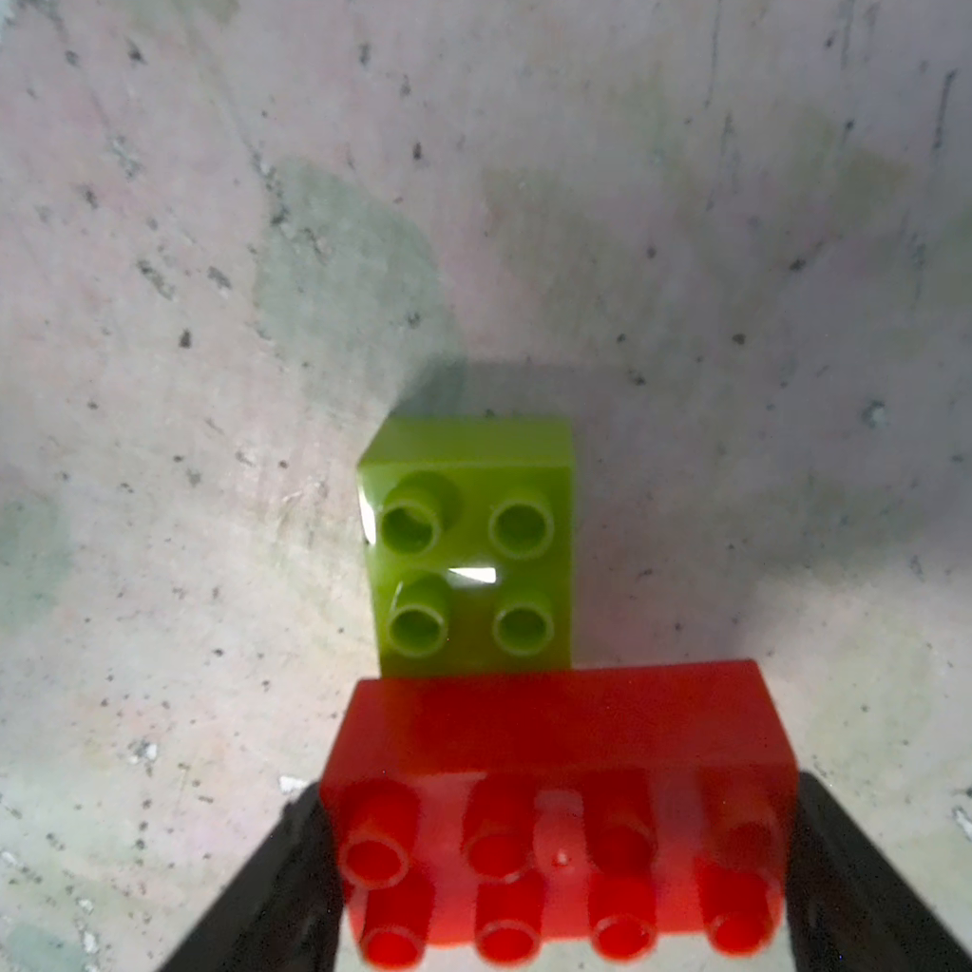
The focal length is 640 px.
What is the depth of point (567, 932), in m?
0.087
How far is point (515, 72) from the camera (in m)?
0.092
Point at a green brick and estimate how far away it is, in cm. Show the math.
Position in the image: (463, 482)
Opposite edges: (366, 547), (571, 547)
Span in pixels = 571 - 366 = 205 px
Actual span ≈ 2.7 cm
Distance = focal length × actual span / span in pixels = 640 × 2.7 / 205 = 8.4 cm
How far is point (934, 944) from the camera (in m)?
0.064
